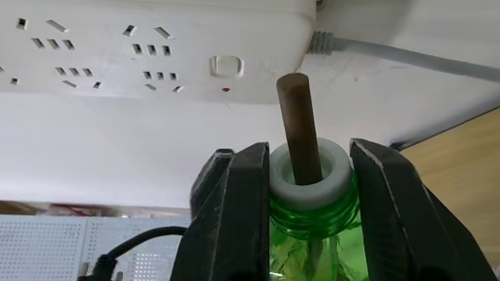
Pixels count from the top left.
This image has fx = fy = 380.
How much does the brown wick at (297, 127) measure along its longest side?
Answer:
27 millimeters
